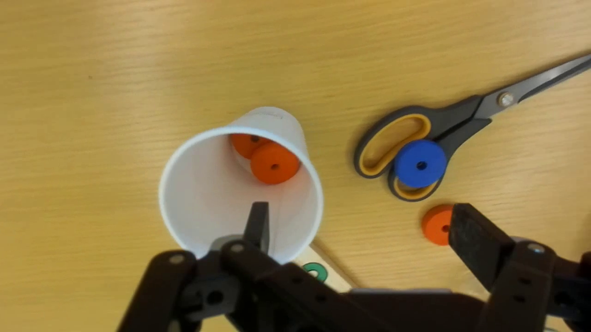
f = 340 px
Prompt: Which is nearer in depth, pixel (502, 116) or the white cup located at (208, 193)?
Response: Pretty sure it's the white cup located at (208, 193).

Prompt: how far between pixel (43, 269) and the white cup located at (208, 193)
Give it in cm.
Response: 26.5 cm or so.

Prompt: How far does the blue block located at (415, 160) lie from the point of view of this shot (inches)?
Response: It's 9.9 in away.

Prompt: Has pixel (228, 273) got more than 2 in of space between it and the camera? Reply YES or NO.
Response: YES

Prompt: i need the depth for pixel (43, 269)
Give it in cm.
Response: Pixel (43, 269) sits about 35.3 cm away.

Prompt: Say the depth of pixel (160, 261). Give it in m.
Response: The camera is 0.106 m from pixel (160, 261).

